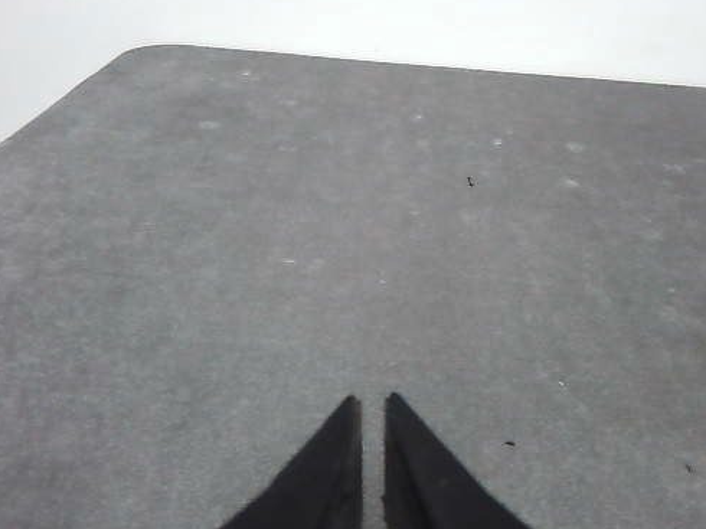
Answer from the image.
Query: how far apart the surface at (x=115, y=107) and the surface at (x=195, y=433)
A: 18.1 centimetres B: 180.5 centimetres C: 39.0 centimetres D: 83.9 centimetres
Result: C
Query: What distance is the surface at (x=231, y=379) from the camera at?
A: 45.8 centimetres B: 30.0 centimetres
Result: B
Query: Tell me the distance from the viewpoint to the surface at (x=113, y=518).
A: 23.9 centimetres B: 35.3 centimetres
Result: A
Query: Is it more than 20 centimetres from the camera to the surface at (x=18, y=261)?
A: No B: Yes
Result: B
